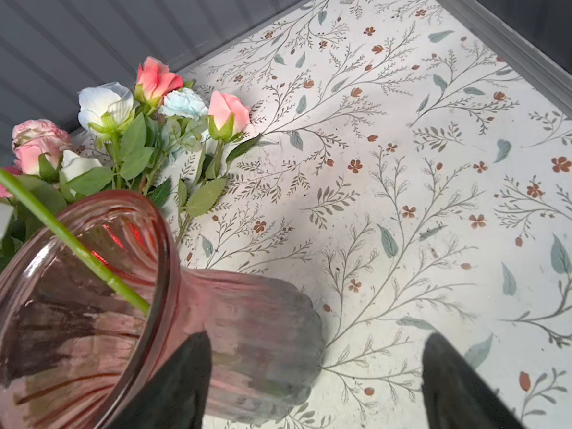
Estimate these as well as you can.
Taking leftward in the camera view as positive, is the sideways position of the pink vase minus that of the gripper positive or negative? positive
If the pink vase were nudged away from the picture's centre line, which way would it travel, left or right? left
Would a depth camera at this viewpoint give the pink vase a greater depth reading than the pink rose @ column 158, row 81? no
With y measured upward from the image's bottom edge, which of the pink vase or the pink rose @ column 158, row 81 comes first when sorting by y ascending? the pink vase
